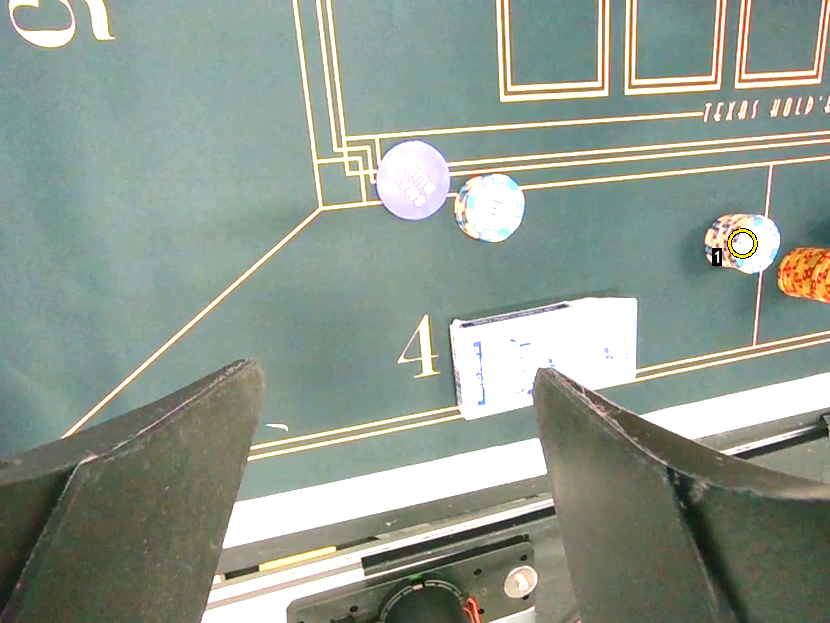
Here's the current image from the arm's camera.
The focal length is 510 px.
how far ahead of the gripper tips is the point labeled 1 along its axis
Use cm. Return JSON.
{"answer_cm": 19.4}

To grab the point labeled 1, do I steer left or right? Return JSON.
{"answer": "right"}

